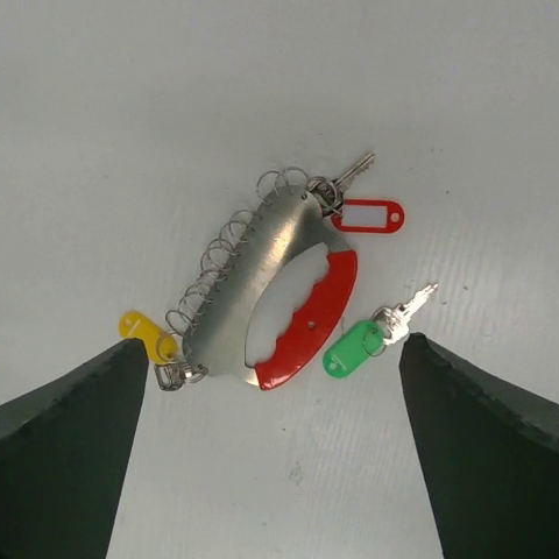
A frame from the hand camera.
**Question:** Is the loose green key at x=359, y=346 leftward or rightward of the gripper? Return JSON.
**Answer:** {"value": "right"}

**Question:** Tell me the distance between the camera and the loose green key at x=359, y=346. Use centimeters. Return JSON.
**Answer:** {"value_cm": 35.1}

